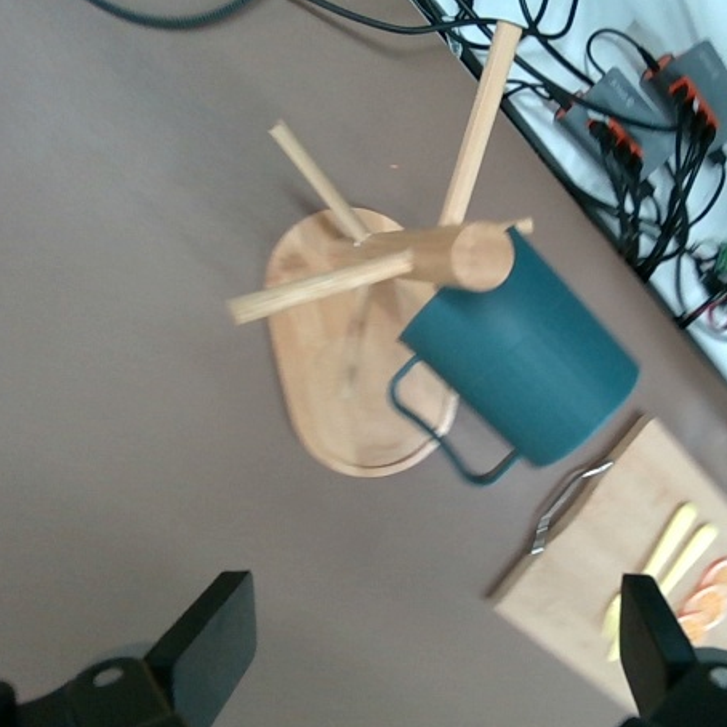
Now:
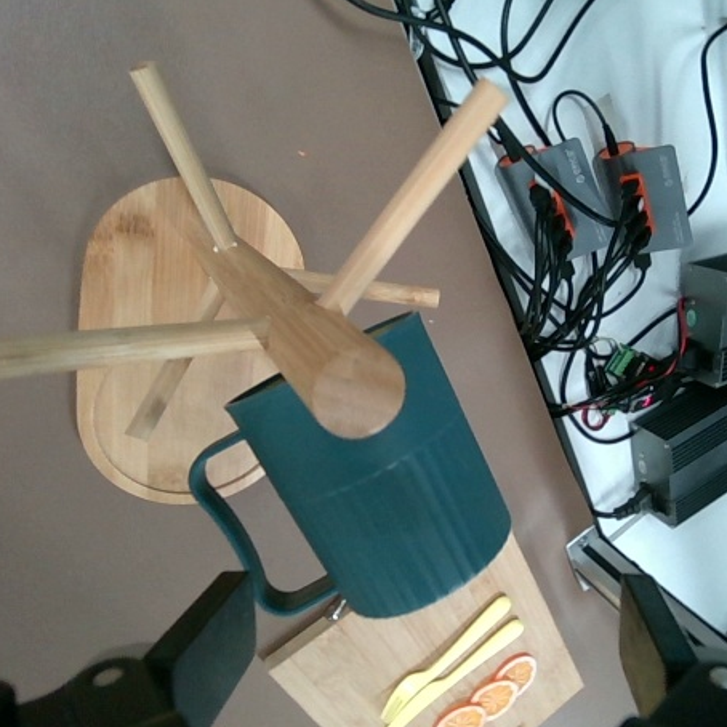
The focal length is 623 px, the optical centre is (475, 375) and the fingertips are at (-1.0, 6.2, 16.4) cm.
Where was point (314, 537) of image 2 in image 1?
[490, 413]
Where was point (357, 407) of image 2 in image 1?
[484, 265]
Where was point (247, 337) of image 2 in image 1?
[400, 263]
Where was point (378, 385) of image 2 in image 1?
[493, 247]
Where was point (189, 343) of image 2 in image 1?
[365, 273]
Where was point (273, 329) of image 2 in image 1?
[415, 251]
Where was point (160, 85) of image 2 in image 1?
[291, 134]
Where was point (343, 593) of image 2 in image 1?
[522, 451]
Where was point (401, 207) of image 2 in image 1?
[472, 134]
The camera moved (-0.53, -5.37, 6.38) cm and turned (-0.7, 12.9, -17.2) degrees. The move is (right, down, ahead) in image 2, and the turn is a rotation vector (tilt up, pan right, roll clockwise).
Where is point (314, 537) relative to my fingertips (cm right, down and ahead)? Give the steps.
Same point in image 1: (490, 413)
Lens distortion: small
With the camera's turn undone = (490, 413) rotated by (0.7, -12.9, 17.2) degrees = (339, 388)
Shift in y = 388 − 537 = -149 px
Pixels from centre = 388 − 375 = 13 px
Depth = (focal length × move down − pixels from centre × move ahead) / shift = (623 × (-5.37) − 13 × 6.38) / (-149) = (-3345.51 − 82.94) / (-149) = -3428.45 / (-149) = 23.0 cm
Right of the camera = (x − centre x) × depth / focal length = (314 − 475) × 23.0 / 623 = -5.9 cm
Down from the camera = (y − centre y) × depth / focal length = (537 − 375) × 23.0 / 623 = 6.0 cm
Offset = (right, down, depth) − fingertips = (-5.9, 6.0, 23.0) − (-1.0, 6.2, 16.4) = (-4.9, -0.2, 6.6) cm
Between the fingers? no
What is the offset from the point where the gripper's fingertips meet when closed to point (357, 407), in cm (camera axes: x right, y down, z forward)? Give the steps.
Same point in image 1: (484, 265)
Lens distortion: small
With the camera's turn undone = (484, 265) rotated by (0.7, -12.9, 17.2) degrees = (378, 242)
Shift in y = 242 − 407 = -165 px
Pixels from centre = 242 − 375 = -133 px
Depth = (focal length × move down − pixels from centre × move ahead) / shift = (623 × (-5.37) − (-133) × 6.38) / (-165) = (-3345.51 − (-848.54)) / (-165) = -2496.97 / (-165) = 15.1 cm
Right of the camera = (x − centre x) × depth / focal length = (357 − 475) × 15.1 / 623 = -2.9 cm
Down from the camera = (y − centre y) × depth / focal length = (407 − 375) × 15.1 / 623 = 0.8 cm
Offset = (right, down, depth) − fingertips = (-2.9, 0.8, 15.1) − (-1.0, 6.2, 16.4) = (-1.9, -5.4, -1.3) cm
Between the fingers? no
